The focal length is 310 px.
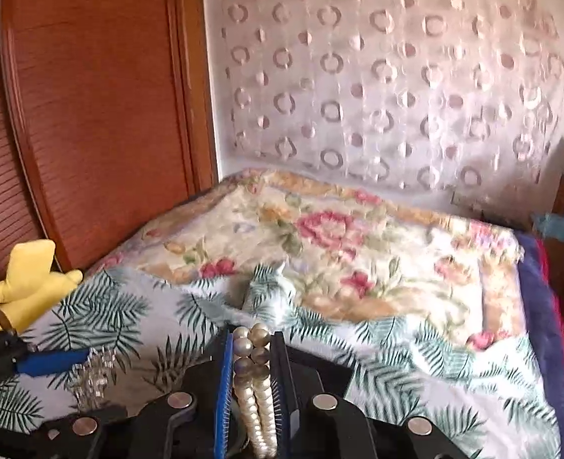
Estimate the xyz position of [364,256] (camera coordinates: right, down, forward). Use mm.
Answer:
(262, 81, 955)

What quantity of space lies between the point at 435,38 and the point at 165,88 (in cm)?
149.8

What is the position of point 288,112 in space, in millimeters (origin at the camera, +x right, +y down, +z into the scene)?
(55, -798, 1997)

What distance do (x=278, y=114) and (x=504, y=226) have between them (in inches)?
66.12

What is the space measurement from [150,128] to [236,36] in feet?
4.10

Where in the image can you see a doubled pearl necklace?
[251, 378]

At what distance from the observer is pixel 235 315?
1.186 feet

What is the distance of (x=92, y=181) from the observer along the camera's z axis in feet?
2.88

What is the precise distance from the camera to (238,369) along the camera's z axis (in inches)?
4.47

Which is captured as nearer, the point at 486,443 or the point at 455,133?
the point at 486,443

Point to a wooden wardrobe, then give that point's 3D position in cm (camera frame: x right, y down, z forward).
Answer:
(3, 128), at (-74.2, -31.3, 55.0)

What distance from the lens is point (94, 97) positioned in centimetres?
80.2

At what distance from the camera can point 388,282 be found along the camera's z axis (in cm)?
84.1

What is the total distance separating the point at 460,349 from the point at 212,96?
7.242 feet

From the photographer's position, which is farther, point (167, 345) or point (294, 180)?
point (294, 180)

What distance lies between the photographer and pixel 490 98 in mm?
1393

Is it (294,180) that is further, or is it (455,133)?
(455,133)

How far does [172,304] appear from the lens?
1.230 ft

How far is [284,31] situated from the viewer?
171.6 cm
